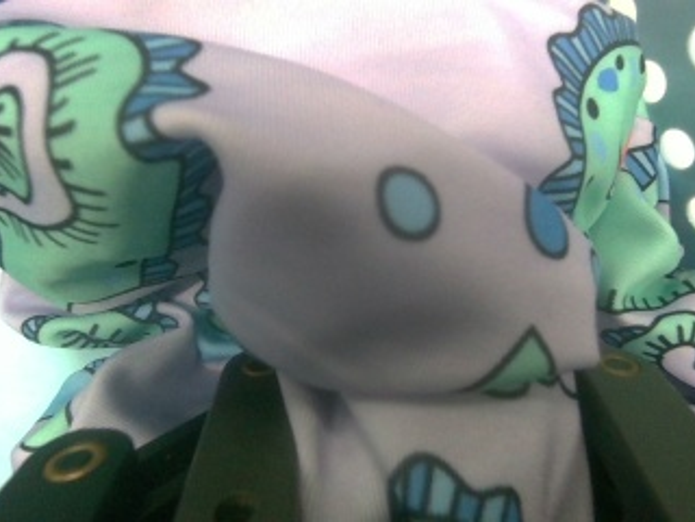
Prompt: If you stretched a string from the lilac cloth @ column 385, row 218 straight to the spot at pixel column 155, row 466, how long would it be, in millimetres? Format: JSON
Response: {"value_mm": 49}

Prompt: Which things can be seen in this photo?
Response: A pale cloth with a cartoon print, dark gripper fingers with brass-coloured rings, and a dark green surface with white dots are in view.

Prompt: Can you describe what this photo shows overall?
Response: A pale fabric with a green and blue cartoon print is bunched up in folds close to the camera. Dark gripper fingers with brass-coloured rings reach in from the bottom of the view. A dark green area with white dots shows at the upper right.

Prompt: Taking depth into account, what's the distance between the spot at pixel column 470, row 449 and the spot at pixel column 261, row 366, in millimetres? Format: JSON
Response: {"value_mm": 35}

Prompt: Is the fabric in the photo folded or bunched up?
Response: Yes, the fabric is bunched up into folds.

